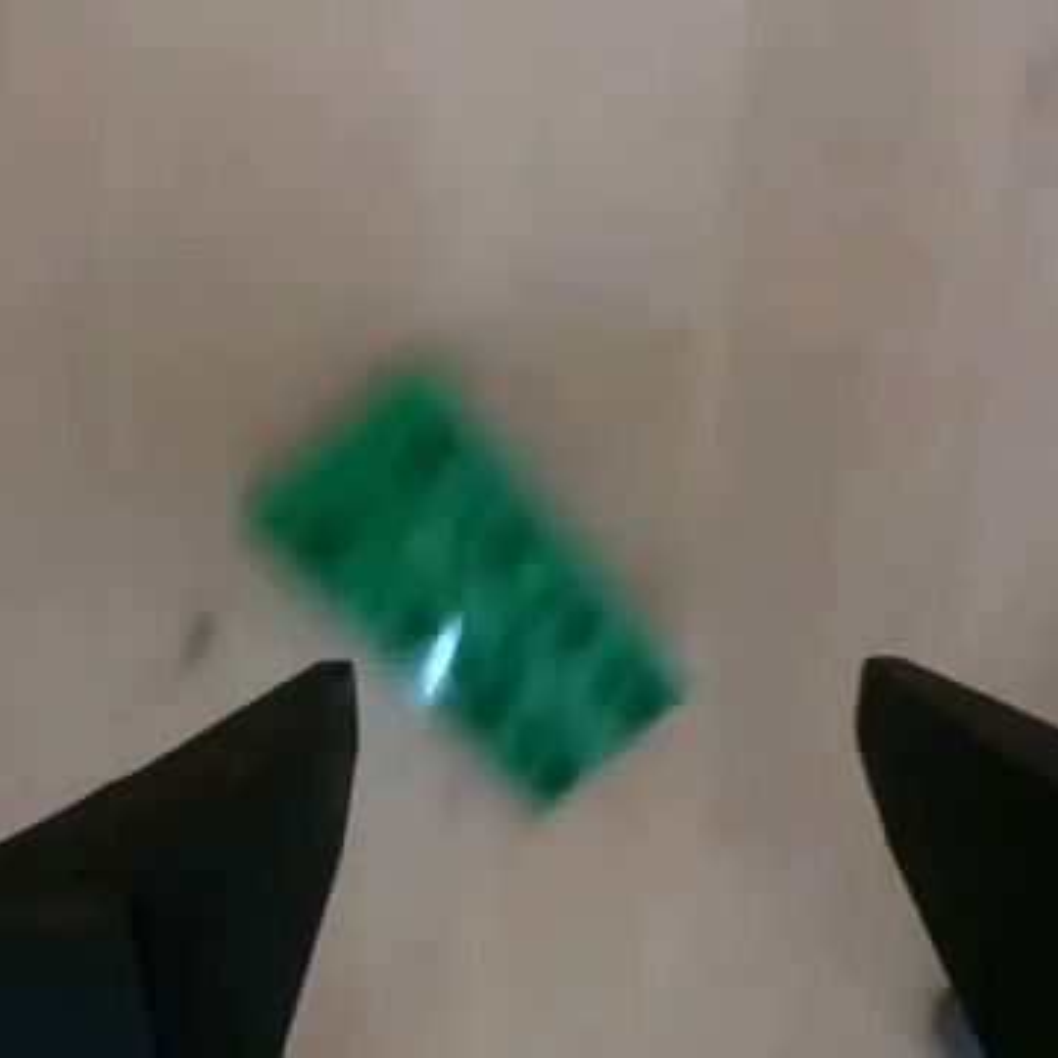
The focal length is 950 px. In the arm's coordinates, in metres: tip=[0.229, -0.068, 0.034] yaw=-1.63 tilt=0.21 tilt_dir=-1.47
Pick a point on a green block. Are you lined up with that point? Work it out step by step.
Green block: pixel (401, 515)
Spot straight below the gripper: (558, 624)
Gap right in the picture ≈ -0.020 m
Gap up in the picture ≈ 0.016 m
Picture right, in the arm's axes = (cos(yaw), sin(yaw)) = (cos(-1.63), sin(-1.63)) = (-0.059, -0.998)
Picture up, in the arm's axes = (-sin(yaw), cos(yaw)) = (0.998, -0.059)
Move = gap right × picture right + gap up × picture up = -0.020 × (-0.059, -0.998) + 0.016 × (0.998, -0.059) = (0.017, 0.019) m
Goal = tip + move = (0.229, -0.068) + (0.017, 0.019) = (0.246, -0.049) m
Distance to move = √(0.017² + 0.019²) = 0.025 m
Lined up (within 0.02 m)? 0.025 ≥ 0.02, so no
